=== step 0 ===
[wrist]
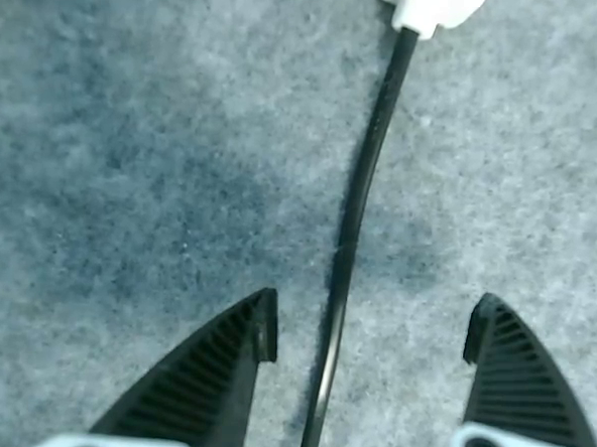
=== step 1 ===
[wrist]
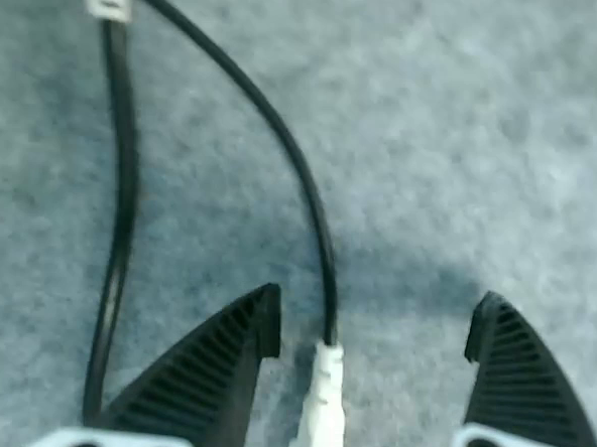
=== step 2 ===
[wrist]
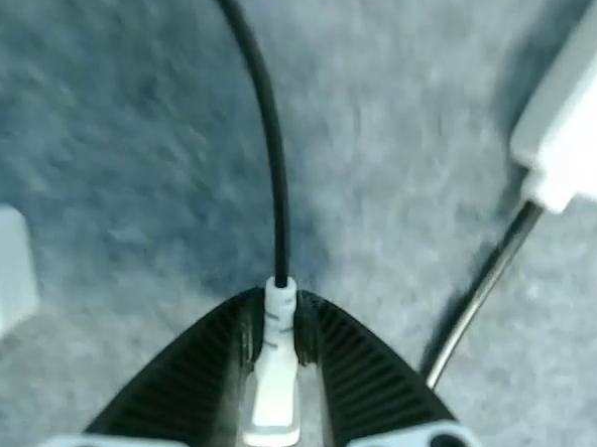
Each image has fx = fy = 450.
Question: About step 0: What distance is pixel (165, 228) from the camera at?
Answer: ~12.8 cm

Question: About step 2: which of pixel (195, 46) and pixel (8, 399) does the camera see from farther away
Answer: pixel (8, 399)

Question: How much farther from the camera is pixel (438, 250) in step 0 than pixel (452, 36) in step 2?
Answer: 2.2 cm

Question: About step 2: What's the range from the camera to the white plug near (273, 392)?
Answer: ~11.8 cm

